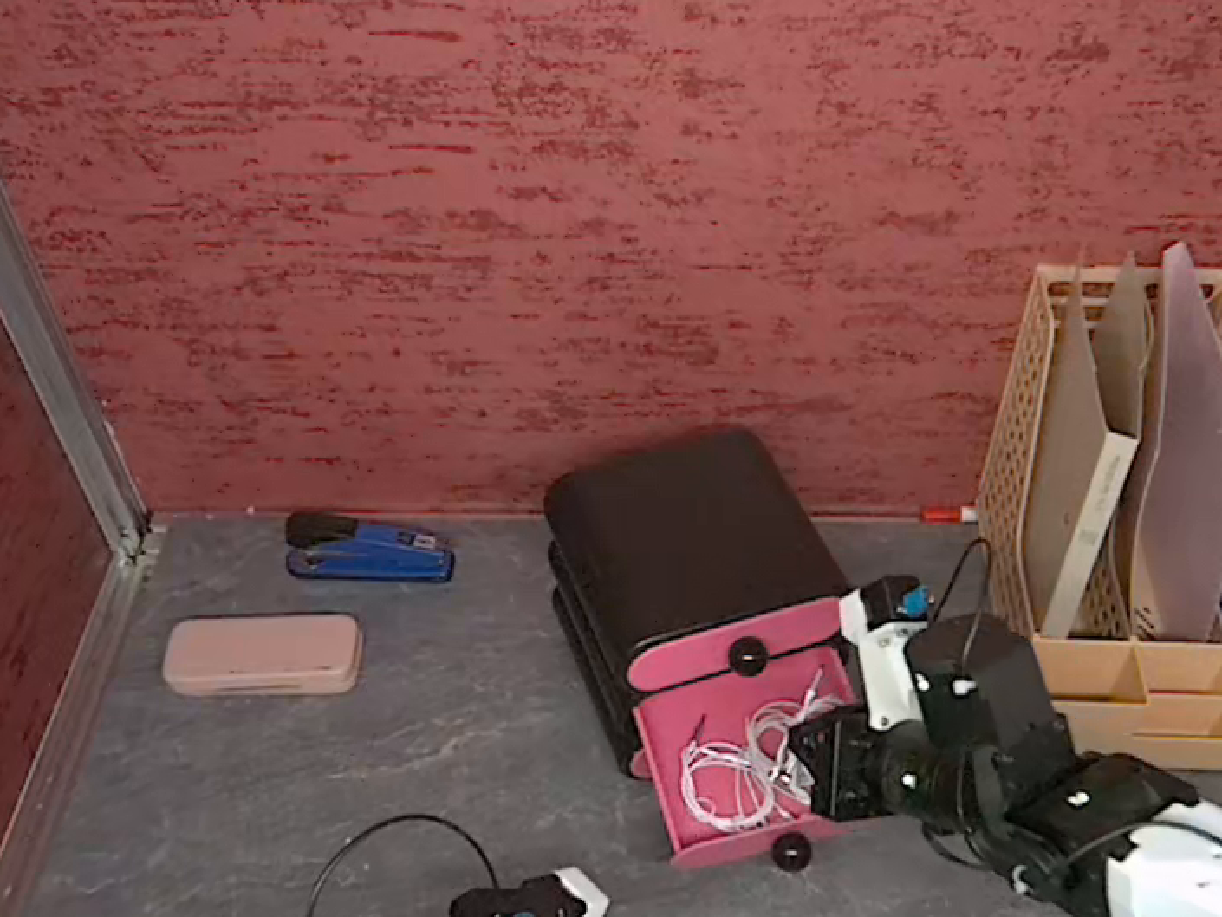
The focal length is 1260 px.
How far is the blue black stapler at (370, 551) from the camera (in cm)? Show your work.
True span ~ 16.1 cm
Endpoints: (285, 544), (456, 558)
Span in the image = sqrt((456 - 285)**2 + (558 - 544)**2) = 172 px
Depth = focal length * true span / span in the image = 1260 * 16.1 / 172 = 117.9 cm
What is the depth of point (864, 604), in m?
0.78
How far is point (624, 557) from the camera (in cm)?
98.9
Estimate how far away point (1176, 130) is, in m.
0.95
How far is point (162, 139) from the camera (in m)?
0.96
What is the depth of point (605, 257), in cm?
104.0
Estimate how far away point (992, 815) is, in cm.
64.6
